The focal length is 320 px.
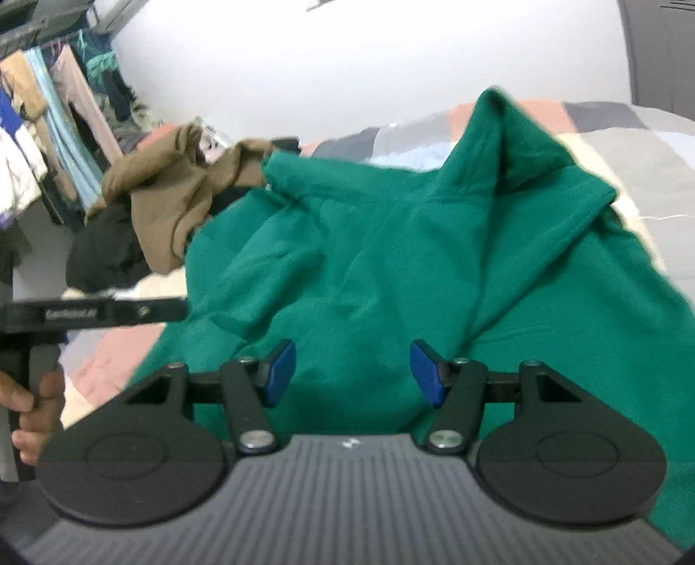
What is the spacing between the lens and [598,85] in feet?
3.634

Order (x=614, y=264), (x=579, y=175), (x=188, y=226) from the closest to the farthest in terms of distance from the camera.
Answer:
(x=614, y=264), (x=579, y=175), (x=188, y=226)

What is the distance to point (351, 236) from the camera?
303 mm

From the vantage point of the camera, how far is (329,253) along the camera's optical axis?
11.84 inches

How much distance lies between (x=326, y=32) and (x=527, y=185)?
1.598 m

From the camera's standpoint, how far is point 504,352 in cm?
21.3

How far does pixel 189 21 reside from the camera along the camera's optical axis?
136.3 cm

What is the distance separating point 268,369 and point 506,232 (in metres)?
0.258

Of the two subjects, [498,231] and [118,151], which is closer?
[498,231]

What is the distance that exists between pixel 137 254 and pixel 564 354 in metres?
0.695

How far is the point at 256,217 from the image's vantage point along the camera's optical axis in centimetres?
44.1

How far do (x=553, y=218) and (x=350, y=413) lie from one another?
24.5 cm

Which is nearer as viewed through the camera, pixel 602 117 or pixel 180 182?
pixel 602 117

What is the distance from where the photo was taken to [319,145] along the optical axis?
0.759 m

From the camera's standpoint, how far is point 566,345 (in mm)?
193

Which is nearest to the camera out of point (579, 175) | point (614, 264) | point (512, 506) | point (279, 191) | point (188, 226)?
point (512, 506)

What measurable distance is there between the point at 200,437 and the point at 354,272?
0.703 feet

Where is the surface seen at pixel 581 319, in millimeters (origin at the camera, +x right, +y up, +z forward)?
(173, -35, 196)

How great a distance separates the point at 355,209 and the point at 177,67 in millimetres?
2134

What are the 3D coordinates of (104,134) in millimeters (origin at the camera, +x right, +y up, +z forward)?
(-1284, 723, 1218)

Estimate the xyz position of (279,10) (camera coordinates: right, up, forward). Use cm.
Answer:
(-38.4, 141.3, 129.0)

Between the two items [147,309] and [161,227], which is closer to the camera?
[147,309]

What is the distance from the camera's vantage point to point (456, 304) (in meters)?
0.226
